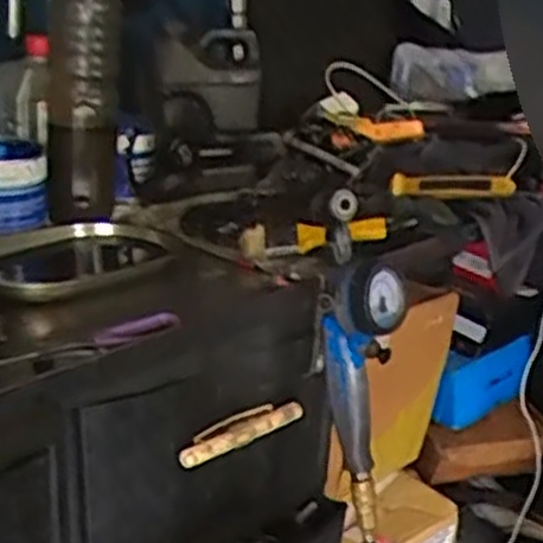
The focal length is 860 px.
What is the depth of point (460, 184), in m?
0.921
